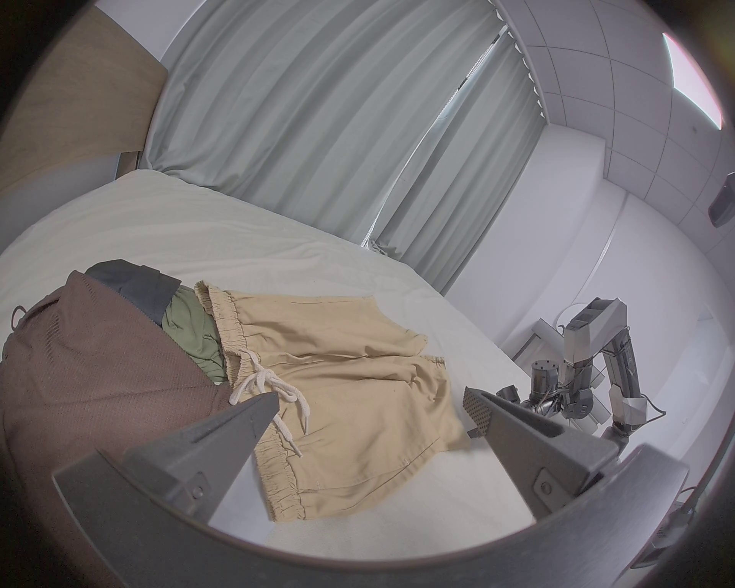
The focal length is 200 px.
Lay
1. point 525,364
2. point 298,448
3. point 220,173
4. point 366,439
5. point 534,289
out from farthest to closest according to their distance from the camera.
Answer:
point 525,364 → point 534,289 → point 220,173 → point 366,439 → point 298,448

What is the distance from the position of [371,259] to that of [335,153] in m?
0.654

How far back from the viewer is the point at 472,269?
2.133 metres

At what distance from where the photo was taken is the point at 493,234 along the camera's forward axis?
1.978m

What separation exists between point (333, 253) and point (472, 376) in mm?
729

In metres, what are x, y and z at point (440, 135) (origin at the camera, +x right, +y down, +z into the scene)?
(0.512, -1.109, 1.108)

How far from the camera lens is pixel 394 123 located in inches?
38.07

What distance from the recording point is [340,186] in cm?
110.1

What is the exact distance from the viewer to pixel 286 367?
24.5 cm

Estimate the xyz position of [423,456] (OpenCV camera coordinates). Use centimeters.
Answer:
(8.2, 23.6, 23.2)

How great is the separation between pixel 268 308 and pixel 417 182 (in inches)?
56.76

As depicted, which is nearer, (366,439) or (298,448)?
(298,448)

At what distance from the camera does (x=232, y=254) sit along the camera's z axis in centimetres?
42.2

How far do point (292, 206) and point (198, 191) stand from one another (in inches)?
20.34

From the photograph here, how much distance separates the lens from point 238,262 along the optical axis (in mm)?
410

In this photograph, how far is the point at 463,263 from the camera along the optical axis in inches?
85.47

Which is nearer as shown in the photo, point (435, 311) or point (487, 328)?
point (435, 311)

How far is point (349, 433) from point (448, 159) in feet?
5.523

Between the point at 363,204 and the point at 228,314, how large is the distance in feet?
3.958

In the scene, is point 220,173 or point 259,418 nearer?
point 259,418

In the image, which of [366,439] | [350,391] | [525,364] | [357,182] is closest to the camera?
[366,439]

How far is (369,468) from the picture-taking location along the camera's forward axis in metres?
0.186

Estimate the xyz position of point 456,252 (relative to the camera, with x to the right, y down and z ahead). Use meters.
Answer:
(0.962, -0.455, 1.997)
